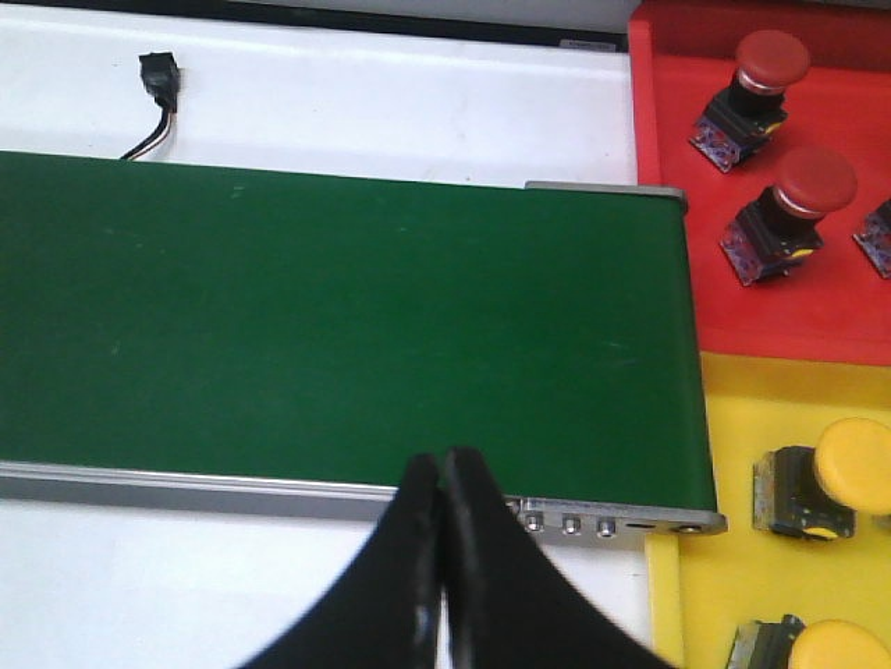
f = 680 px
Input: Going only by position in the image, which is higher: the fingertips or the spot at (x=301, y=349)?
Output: The spot at (x=301, y=349).
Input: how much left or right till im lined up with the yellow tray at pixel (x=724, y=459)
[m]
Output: 0.136m to the right.
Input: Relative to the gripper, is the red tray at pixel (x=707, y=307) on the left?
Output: No.
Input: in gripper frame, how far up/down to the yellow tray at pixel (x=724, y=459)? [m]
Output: 0.114m down.
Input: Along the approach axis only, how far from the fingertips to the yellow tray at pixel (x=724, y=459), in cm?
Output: 20.0cm.
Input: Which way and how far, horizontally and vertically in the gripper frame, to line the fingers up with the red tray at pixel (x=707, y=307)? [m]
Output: 0.143m to the right, 0.057m down.
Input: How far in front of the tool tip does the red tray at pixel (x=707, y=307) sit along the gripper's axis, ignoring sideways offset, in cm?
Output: 26.2cm.
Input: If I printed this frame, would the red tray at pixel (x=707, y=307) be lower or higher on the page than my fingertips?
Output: Higher.
